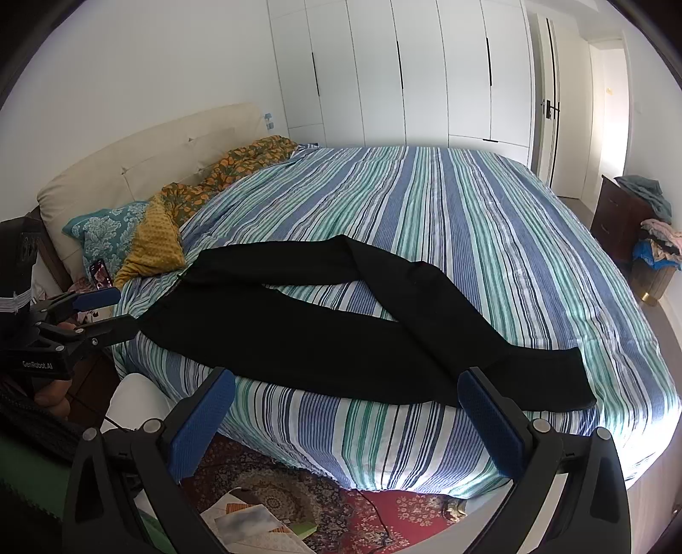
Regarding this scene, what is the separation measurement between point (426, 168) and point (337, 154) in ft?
2.012

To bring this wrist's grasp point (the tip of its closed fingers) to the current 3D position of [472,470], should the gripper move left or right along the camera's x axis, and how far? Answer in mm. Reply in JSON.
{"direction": "right", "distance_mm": 186}

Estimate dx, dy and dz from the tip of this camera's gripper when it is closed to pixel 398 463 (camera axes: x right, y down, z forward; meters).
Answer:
(0.075, 0.217, 0.191)

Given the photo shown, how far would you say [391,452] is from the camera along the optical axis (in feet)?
1.052

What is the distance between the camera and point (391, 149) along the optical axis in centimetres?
148.4

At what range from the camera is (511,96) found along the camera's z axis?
1.445 metres

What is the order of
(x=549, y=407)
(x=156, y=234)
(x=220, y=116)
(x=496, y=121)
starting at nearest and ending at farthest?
(x=549, y=407), (x=156, y=234), (x=220, y=116), (x=496, y=121)

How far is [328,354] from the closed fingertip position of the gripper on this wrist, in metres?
0.270

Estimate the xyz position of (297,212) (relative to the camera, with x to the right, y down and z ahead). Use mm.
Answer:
(-173, -277, 885)

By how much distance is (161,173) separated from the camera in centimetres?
93.0

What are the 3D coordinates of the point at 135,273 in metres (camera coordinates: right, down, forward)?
(-0.735, -0.061, 0.692)

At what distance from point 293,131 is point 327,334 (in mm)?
2465

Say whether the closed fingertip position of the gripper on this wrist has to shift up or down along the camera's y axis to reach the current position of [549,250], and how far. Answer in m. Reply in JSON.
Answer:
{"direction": "up", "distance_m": 0.150}

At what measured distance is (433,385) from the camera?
1.080ft

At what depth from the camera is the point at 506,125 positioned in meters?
1.656

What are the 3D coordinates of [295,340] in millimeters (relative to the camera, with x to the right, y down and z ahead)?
(-83, 79, 417)

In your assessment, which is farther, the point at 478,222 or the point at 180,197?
the point at 180,197

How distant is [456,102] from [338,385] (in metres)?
2.404

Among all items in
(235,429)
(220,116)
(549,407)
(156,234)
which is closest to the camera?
(549,407)

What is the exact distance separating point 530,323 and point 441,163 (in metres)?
1.074

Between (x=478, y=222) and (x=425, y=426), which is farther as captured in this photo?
(x=478, y=222)

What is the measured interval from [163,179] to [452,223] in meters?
1.266

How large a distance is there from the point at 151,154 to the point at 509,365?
1484 millimetres

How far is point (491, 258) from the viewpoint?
1.886ft

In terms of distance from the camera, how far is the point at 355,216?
2.645 feet

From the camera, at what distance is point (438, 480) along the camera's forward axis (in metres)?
0.324

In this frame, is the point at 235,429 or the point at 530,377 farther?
the point at 235,429
